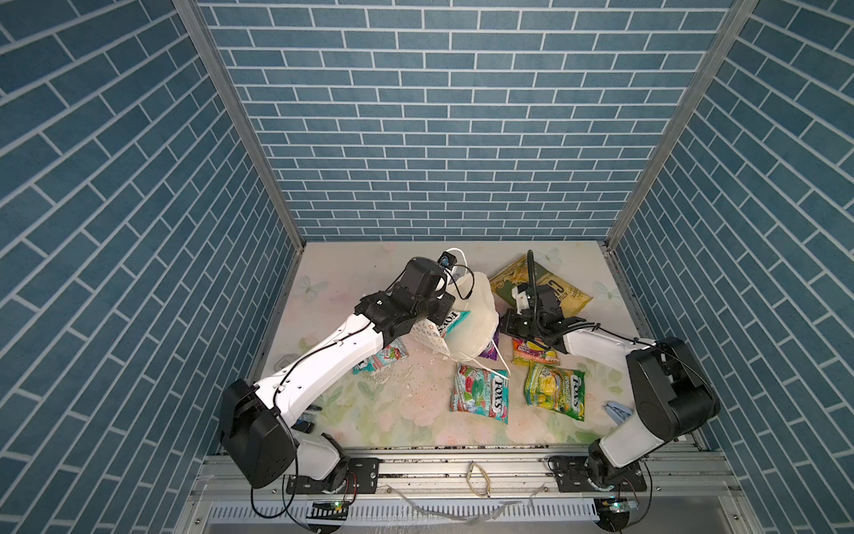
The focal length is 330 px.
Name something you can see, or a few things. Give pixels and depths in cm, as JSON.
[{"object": "teal snack packet in bag", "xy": [478, 391], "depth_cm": 84.1}, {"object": "green Fox's mint candy bag", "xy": [396, 351], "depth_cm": 92.7}]
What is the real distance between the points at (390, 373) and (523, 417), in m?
0.37
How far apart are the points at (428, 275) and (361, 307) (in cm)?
12.5
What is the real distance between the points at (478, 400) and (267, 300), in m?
0.74
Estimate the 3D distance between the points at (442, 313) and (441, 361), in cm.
29.8
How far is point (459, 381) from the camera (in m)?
0.87
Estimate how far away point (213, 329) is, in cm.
80.5
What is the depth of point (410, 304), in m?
0.57
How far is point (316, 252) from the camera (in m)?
1.22
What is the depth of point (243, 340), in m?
0.93
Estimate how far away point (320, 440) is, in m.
0.62
